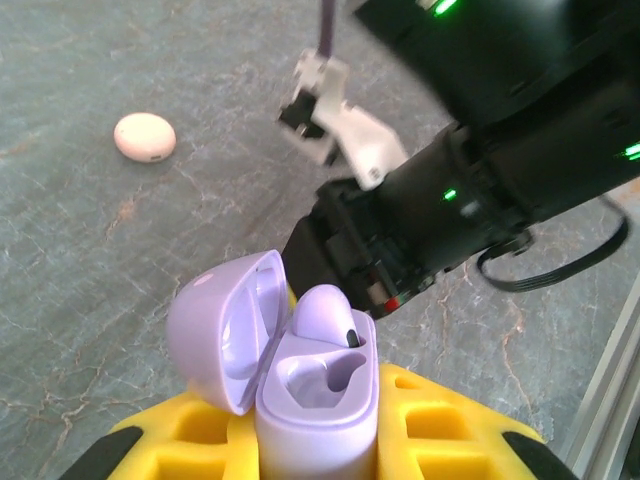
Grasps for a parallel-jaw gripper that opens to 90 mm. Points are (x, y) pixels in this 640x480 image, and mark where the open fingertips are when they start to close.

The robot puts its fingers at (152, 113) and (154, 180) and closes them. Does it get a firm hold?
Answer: Yes

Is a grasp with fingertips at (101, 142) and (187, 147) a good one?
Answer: Yes

